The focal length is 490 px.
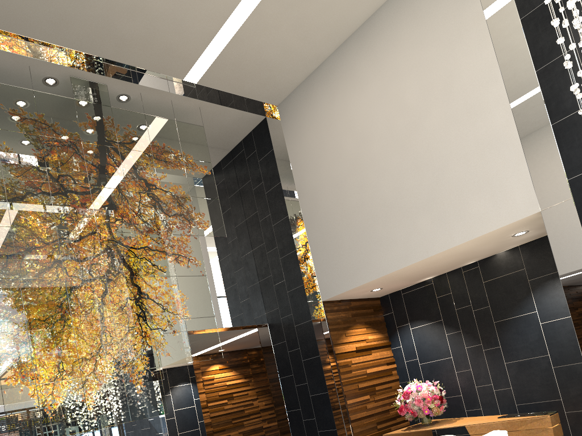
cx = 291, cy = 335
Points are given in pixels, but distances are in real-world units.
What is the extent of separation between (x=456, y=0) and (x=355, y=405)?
198 inches

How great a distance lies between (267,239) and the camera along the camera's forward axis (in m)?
8.05

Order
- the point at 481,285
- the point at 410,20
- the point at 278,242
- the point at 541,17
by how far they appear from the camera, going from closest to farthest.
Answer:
the point at 541,17, the point at 410,20, the point at 481,285, the point at 278,242

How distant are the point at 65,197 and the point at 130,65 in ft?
6.25

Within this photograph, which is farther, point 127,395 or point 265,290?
point 265,290

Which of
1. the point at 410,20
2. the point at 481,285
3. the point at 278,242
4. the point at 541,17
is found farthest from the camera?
the point at 278,242

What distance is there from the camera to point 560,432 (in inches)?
215

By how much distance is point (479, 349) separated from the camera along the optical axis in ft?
22.3

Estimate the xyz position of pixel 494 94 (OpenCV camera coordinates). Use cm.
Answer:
(209, -248, 503)

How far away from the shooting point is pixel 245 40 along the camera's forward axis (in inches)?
238

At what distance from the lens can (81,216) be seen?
568 cm

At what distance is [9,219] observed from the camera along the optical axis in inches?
204

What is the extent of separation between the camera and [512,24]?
15.9ft

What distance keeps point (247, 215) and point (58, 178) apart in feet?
11.1

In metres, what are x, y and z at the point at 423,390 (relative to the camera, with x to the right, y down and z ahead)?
(1.81, 0.76, 6.71)

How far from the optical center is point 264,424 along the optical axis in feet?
37.0

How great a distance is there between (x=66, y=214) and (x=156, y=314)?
58.9 inches

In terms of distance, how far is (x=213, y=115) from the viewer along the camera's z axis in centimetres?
746

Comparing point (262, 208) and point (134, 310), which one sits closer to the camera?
point (134, 310)

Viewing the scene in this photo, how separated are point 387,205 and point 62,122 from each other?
4.04 m

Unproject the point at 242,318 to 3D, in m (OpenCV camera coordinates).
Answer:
(-0.78, -0.27, 7.93)

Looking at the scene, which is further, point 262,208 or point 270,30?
point 262,208

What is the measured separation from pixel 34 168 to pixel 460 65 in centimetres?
481
